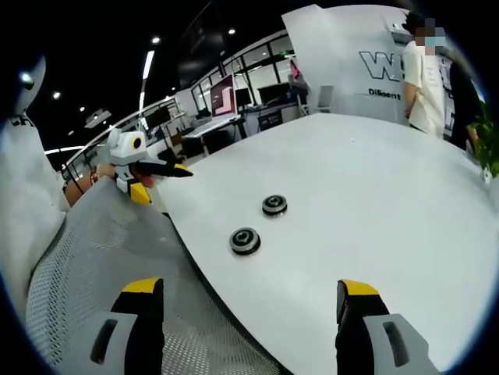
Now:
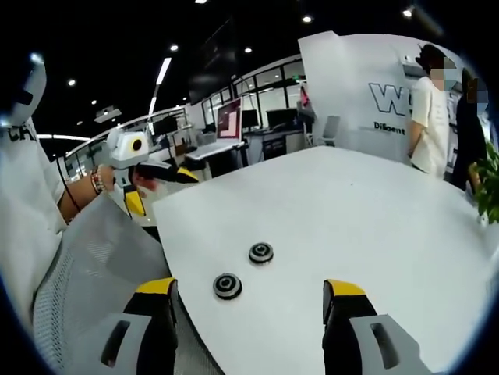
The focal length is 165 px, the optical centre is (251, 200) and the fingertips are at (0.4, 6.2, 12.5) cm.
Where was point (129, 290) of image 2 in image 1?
[138, 263]
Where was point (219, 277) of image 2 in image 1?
[235, 232]
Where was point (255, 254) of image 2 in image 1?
[268, 206]
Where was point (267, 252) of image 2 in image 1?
[281, 203]
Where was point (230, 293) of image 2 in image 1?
[247, 247]
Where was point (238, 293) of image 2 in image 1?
[256, 247]
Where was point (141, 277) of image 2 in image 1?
[151, 249]
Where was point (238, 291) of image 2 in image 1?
[256, 244]
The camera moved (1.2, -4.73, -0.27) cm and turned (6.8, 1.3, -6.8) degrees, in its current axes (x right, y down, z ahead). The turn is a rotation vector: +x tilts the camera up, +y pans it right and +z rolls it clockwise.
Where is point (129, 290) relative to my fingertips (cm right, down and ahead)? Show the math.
Match in image 1: (138, 263)
Lens distortion: too large to triangulate
Estimated depth ≈ 17.7 cm
Right of the camera ≈ -19.1 cm
Down from the camera ≈ 14.0 cm
From the fingertips = (right, down, depth) − fingertips = (-19.1, 14.0, 17.7) − (0.4, 6.2, 12.5) = (-19.5, 7.8, 5.2) cm
Would the fingertips close on that exact spot? no
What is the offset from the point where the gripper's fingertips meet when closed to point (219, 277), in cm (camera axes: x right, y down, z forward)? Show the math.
Match in image 1: (235, 232)
Lens distortion: too large to triangulate
Estimated depth ≈ 23.6 cm
Right of the camera ≈ -5.0 cm
Down from the camera ≈ 12.1 cm
From the fingertips = (right, down, depth) − fingertips = (-5.0, 12.1, 23.6) − (0.4, 6.2, 12.5) = (-5.4, 5.9, 11.1) cm
Would the fingertips close on that exact spot? no
